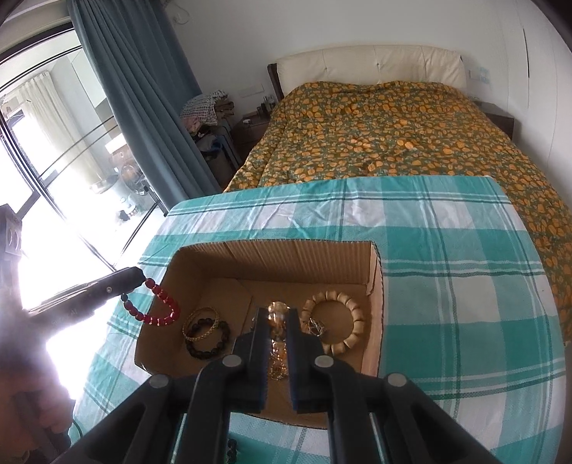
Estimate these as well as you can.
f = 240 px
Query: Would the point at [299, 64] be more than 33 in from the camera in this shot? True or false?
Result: True.
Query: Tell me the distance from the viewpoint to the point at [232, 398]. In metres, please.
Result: About 0.062 m.
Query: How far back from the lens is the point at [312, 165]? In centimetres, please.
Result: About 113.4 cm.
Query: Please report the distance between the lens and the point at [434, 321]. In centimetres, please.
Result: About 24.6 cm.
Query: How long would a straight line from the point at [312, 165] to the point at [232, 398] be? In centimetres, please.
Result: About 114.9 cm.
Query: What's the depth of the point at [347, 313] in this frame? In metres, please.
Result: About 0.286 m.
